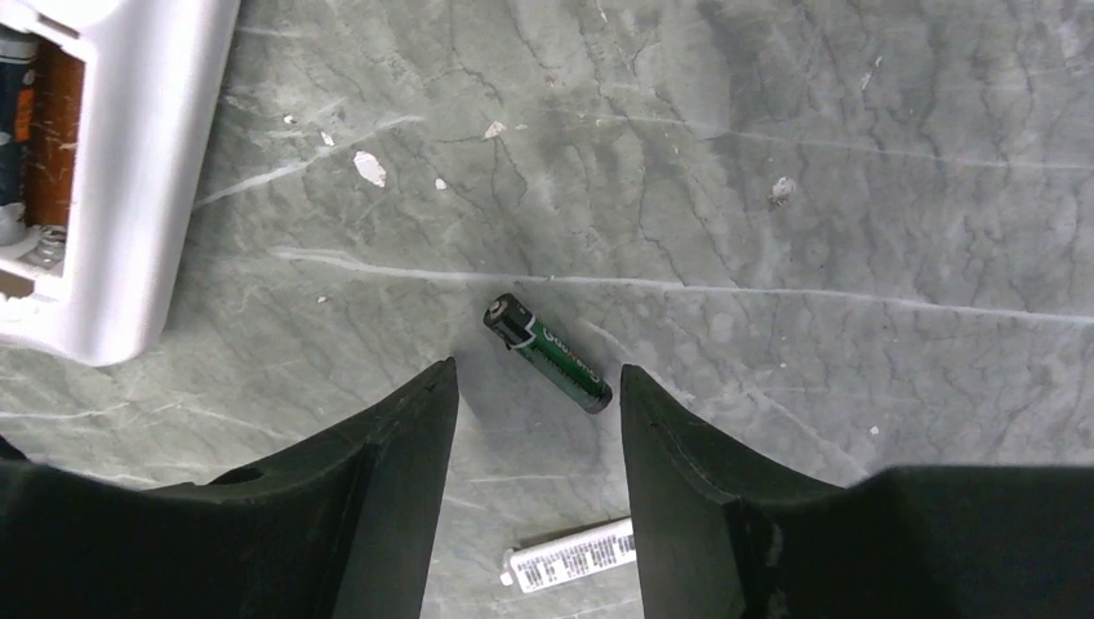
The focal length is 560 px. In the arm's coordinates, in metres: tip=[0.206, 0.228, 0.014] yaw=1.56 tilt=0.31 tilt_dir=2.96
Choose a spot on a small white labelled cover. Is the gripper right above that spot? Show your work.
Small white labelled cover: at (569, 561)
Going straight down, the gripper lands at: (535, 376)
Error right in the picture ≈ 0.011 m
Error up in the picture ≈ -0.090 m
Picture right, in the arm's axes = (cos(yaw), sin(yaw)) = (cos(1.56), sin(1.56)) = (0.011, 1.000)
Picture up, in the arm's axes = (-sin(yaw), cos(yaw)) = (-1.000, 0.011)
Move = error right × picture right + error up × picture up = 0.011 × (0.011, 1.000) + (-0.090) × (-1.000, 0.011) = (0.090, 0.010) m
New position = tip + move = (0.206, 0.228) + (0.090, 0.010) = (0.296, 0.238) m
Distance to move = √(0.090² + 0.010²) = 0.091 m
Lined up (within 0.02 m)? 0.091 ≥ 0.02, so no
